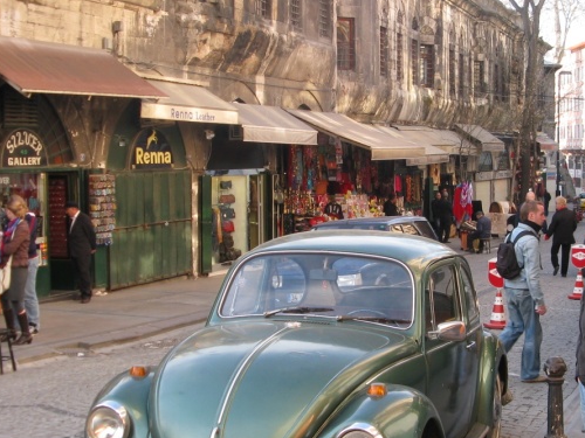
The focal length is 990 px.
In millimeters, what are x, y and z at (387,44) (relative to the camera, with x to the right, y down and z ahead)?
(3312, -6030, 34546)

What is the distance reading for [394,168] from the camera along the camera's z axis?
114 ft

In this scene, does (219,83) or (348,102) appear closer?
(219,83)

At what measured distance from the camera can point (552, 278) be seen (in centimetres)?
2136

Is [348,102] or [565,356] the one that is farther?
[348,102]

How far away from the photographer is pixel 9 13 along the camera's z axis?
1635cm

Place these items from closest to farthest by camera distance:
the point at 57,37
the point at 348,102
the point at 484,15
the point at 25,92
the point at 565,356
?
1. the point at 565,356
2. the point at 25,92
3. the point at 57,37
4. the point at 348,102
5. the point at 484,15

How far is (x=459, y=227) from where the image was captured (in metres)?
31.5

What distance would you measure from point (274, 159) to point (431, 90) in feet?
51.8

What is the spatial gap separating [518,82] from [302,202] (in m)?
21.1

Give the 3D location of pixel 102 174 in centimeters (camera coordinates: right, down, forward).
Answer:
(-342, -79, 1819)

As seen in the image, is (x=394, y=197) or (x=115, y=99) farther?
(x=394, y=197)

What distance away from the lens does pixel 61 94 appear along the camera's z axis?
16.1 metres

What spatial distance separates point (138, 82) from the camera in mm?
17716

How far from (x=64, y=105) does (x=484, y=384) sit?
467 inches

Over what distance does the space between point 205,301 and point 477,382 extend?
35.7 ft

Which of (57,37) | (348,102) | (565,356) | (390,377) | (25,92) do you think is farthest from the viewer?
(348,102)

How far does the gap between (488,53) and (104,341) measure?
128ft

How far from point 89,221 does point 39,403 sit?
7.53 meters

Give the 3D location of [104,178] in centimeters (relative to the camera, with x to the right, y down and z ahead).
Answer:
(-338, -73, 1821)

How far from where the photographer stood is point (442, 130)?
135 feet

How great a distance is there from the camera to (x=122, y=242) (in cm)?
1895

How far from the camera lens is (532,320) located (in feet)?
33.6
